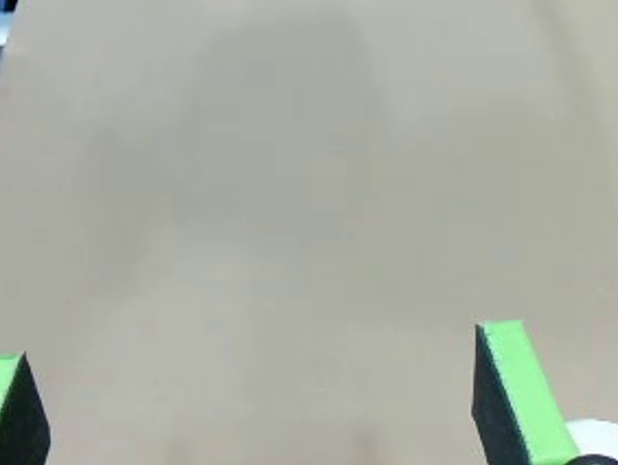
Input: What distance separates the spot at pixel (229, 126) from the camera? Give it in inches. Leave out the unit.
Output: 19.9
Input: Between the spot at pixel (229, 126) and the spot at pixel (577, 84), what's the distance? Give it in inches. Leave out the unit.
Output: 9.0
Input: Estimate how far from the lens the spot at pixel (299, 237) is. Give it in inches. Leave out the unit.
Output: 18.8
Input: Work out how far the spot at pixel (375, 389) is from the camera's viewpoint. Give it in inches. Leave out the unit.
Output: 17.6
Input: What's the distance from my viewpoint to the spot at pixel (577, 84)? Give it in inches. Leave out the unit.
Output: 19.5
